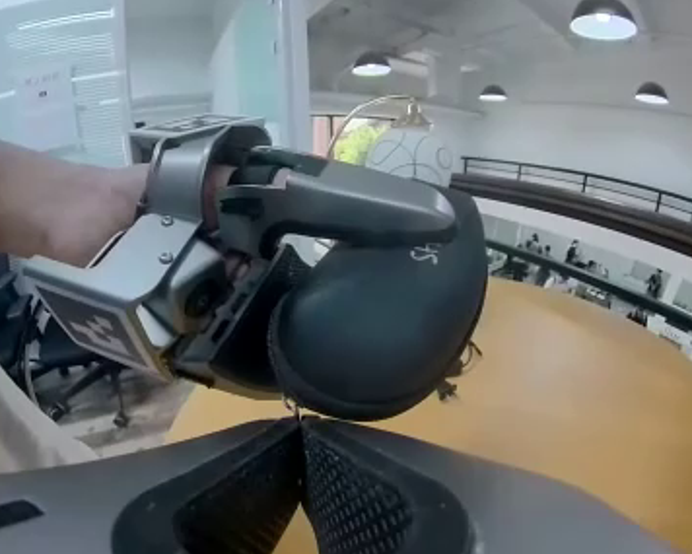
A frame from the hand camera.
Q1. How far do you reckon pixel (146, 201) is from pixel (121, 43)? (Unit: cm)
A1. approximately 187.6 centimeters

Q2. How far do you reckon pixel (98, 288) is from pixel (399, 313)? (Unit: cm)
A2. approximately 10.5 centimeters

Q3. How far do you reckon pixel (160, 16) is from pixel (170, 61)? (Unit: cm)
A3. approximately 68.4 centimeters

